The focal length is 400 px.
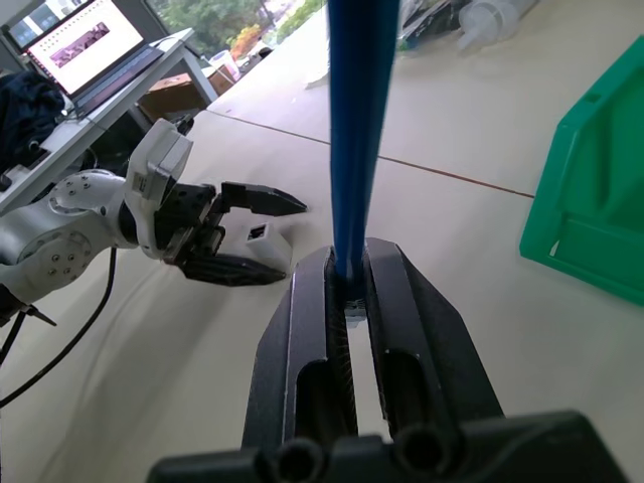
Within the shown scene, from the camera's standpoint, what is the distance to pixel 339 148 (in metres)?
0.06

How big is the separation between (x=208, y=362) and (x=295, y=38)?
65.6 centimetres

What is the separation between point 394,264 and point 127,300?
389mm

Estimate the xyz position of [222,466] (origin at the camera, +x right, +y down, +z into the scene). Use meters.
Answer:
(-0.012, 0.030, 0.052)

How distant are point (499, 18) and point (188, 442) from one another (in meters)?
0.44

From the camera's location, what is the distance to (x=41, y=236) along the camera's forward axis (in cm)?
31.0

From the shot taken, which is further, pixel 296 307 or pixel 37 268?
pixel 37 268

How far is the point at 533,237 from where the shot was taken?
0.20 meters

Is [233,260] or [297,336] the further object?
[233,260]

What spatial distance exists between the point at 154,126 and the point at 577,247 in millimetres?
276

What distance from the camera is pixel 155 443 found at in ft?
0.92

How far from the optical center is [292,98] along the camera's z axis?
22.78 inches

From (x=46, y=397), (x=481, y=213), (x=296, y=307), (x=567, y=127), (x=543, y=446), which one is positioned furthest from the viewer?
(x=46, y=397)

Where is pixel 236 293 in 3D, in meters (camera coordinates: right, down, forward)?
(-0.068, 0.045, 0.342)

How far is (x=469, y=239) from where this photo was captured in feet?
0.82

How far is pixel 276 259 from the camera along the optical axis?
12.33 inches

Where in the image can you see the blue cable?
(357,132)

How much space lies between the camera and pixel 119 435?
11.82 inches
